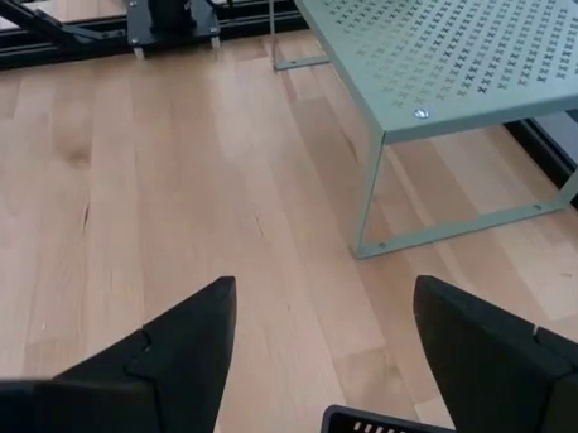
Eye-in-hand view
Ignoring sideways offset, the black basket at (x=360, y=431) is ahead of the fingertips along the approach axis by 103mm.
The TCP must translate sideways to align with the black basket at (x=360, y=431), by 33mm to the right.
